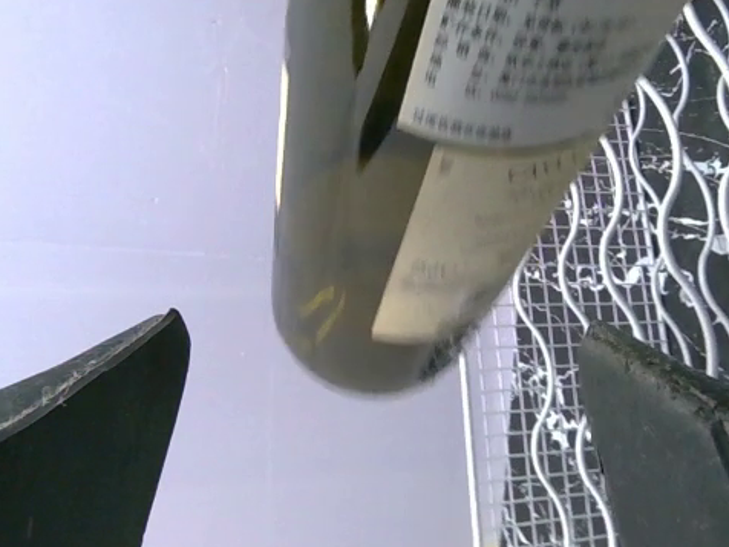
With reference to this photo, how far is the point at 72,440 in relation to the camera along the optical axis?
0.328ft

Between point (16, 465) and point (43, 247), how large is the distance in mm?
541

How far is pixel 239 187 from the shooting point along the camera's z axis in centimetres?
60.3

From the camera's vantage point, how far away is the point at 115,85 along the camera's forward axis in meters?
0.57

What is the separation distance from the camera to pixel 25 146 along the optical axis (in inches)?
21.98

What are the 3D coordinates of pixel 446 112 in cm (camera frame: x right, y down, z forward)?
(1.5, -2.9, 11.9)

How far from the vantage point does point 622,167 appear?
0.48 metres

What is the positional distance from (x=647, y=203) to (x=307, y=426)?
37.5 cm

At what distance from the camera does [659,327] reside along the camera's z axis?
17.51 inches

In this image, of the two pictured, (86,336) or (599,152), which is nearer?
(599,152)

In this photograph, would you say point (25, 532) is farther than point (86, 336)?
No

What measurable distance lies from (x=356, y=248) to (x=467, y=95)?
5.4 centimetres

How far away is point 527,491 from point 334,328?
503 millimetres

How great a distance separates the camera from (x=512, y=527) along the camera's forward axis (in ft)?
2.16

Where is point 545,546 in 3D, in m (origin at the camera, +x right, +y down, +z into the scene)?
(0.164, 0.245, 0.595)

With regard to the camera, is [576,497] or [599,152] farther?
[576,497]

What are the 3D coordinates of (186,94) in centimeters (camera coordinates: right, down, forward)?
(-15.5, -15.7, 58.0)

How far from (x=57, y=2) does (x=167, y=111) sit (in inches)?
4.77

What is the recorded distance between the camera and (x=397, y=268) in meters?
0.16

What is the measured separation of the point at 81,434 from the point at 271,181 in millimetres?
519

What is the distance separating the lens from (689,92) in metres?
0.42

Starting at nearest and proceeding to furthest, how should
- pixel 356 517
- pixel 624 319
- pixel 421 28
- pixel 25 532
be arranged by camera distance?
pixel 25 532
pixel 421 28
pixel 624 319
pixel 356 517

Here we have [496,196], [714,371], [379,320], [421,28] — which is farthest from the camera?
[714,371]
